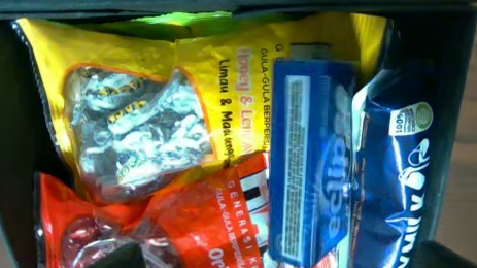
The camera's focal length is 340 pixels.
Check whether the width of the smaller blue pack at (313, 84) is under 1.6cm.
No
